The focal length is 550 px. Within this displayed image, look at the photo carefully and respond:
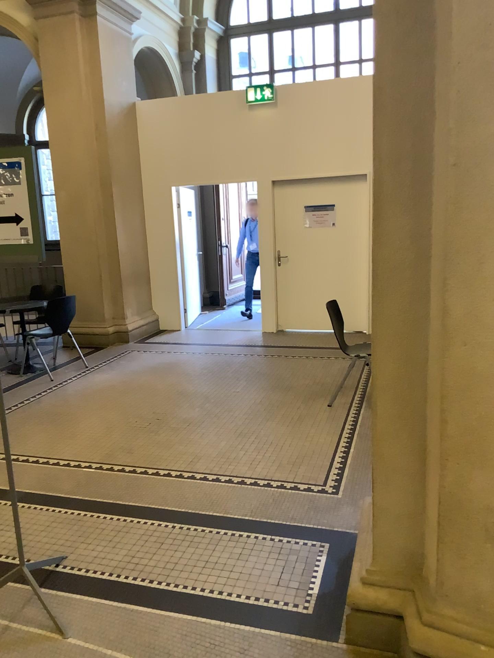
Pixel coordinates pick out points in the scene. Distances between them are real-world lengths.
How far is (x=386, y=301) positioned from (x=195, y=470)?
80.3 inches

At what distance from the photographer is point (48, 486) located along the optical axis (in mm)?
3277

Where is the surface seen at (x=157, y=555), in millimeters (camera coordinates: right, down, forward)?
(-414, 1088, 2545)

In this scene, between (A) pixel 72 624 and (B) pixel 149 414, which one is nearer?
(A) pixel 72 624

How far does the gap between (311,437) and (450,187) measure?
259cm

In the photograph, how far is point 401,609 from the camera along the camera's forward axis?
73.3 inches

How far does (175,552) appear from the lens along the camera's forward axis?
2.56 metres

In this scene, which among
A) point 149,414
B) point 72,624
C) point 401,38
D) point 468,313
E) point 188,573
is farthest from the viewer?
point 149,414

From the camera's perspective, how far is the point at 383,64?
1.66 metres

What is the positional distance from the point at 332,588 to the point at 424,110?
1856 mm

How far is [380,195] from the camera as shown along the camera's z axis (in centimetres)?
173

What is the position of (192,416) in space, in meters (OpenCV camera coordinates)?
(-0.42, 0.75, 4.36)

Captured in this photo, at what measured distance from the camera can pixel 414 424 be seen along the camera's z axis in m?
1.85

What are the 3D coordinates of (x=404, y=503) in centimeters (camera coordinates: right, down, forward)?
(55, 64, 191)

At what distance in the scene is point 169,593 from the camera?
2.28 meters

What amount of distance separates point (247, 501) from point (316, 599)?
85 cm

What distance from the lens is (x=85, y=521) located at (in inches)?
112

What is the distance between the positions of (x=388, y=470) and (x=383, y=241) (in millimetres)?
793

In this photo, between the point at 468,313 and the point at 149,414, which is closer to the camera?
the point at 468,313

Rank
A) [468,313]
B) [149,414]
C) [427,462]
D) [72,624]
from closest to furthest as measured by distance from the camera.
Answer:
1. [468,313]
2. [427,462]
3. [72,624]
4. [149,414]

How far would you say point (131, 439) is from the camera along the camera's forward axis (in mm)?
3926

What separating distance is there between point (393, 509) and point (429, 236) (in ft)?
3.15
